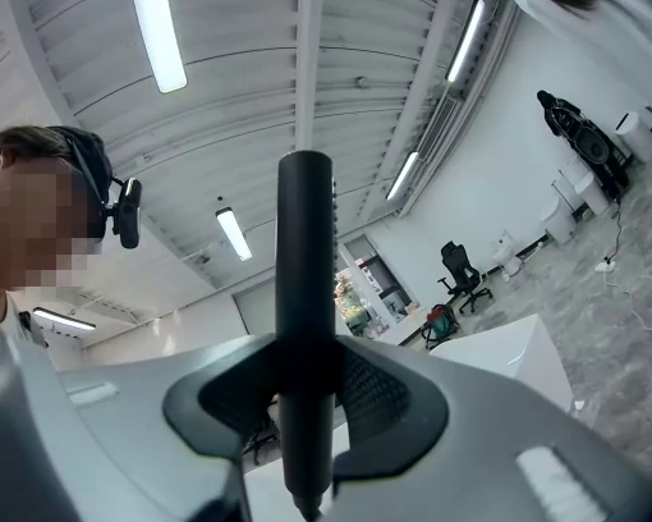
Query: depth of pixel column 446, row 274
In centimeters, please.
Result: That's 416.5 cm.
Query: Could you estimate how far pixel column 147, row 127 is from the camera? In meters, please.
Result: Depth: 0.903 m.
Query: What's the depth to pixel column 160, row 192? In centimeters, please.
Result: Approximately 143.1 cm.
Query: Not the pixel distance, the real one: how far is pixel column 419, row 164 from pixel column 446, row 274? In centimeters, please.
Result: Straight line: 254.1 cm.
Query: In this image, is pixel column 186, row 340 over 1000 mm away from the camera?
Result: yes
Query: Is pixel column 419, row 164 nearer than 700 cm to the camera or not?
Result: yes
